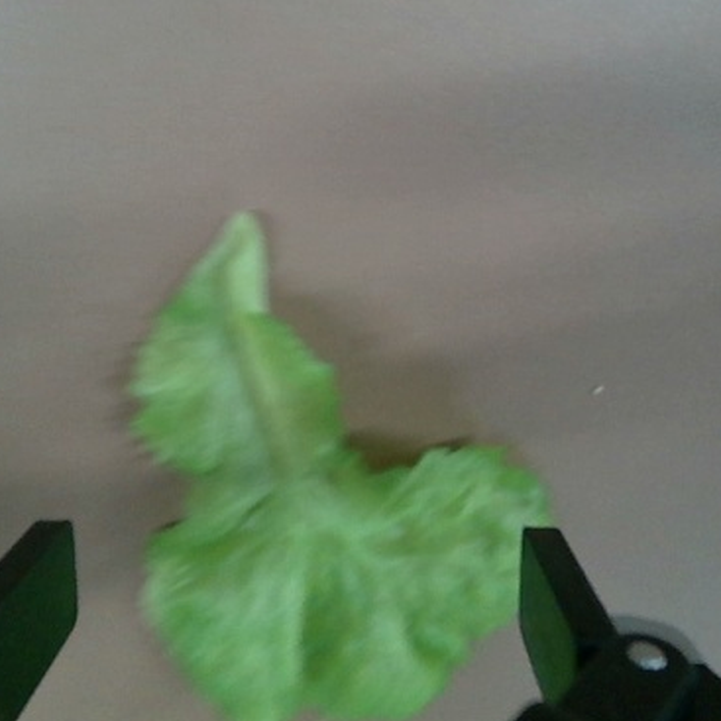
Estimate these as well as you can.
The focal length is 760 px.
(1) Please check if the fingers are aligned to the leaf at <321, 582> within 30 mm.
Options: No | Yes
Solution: No
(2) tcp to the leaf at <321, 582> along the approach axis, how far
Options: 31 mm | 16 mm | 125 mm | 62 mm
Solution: 62 mm
